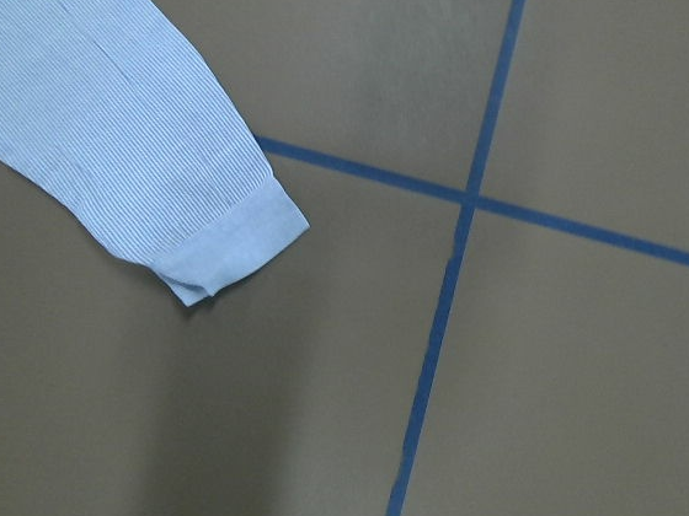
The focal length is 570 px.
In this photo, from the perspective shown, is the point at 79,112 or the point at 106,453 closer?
the point at 106,453

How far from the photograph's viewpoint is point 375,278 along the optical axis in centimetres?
40.2

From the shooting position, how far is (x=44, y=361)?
1.287 ft

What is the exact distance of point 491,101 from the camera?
0.417 m

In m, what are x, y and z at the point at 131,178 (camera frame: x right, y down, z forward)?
(-0.151, -0.056, 0.407)

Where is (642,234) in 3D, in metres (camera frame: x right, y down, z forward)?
(0.218, -0.018, 0.409)

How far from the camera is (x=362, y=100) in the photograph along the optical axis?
416mm

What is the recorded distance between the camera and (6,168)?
1.338 ft

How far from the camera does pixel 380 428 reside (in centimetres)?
39.0

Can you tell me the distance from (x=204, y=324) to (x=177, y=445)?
0.082 metres

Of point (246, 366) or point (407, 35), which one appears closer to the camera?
point (246, 366)

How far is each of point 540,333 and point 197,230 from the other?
252mm

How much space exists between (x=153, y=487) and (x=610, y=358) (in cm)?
32.7

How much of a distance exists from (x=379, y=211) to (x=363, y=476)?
0.183 meters

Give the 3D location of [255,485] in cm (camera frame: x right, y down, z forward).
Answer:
(-6.0, 15.4, 38.5)

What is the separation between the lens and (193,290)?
0.389 metres

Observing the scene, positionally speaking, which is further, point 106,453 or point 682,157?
point 682,157

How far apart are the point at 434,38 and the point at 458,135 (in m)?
0.076

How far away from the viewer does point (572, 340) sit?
39.9cm

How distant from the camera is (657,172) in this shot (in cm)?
41.3

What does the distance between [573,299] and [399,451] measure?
164mm
